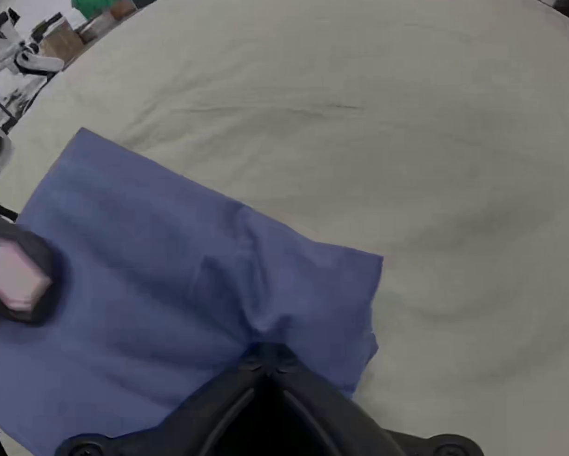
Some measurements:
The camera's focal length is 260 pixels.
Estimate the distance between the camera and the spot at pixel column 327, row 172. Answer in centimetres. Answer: 16.0 centimetres.
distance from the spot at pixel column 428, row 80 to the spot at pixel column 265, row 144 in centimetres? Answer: 15.7 centimetres.
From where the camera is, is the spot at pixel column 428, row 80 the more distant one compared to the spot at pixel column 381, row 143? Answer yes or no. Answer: Yes.
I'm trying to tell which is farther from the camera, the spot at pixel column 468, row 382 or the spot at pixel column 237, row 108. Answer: The spot at pixel column 237, row 108.
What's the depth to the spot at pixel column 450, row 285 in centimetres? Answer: 11.2 centimetres.
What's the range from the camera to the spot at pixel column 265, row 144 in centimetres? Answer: 18.2 centimetres.
